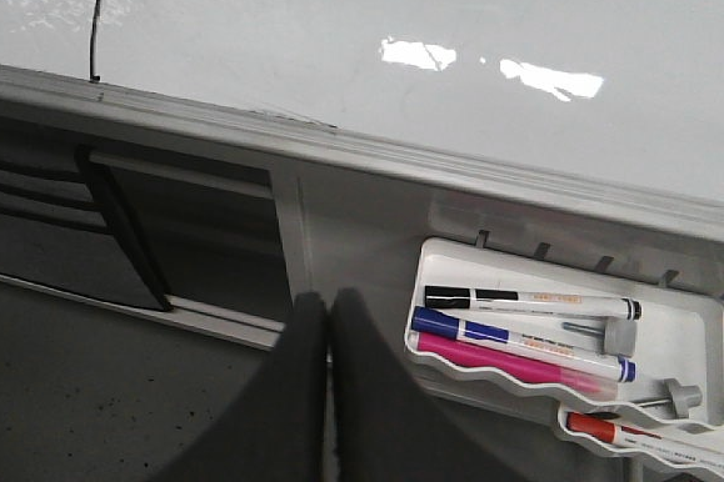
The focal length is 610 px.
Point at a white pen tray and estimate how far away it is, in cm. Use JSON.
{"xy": [680, 331], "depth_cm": 42.3}
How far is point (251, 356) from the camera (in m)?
1.130
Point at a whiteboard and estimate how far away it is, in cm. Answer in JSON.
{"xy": [530, 25], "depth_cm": 28.5}
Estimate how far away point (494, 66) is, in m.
0.293
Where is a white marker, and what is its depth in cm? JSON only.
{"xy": [439, 297], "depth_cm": 42.9}
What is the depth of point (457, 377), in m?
0.418
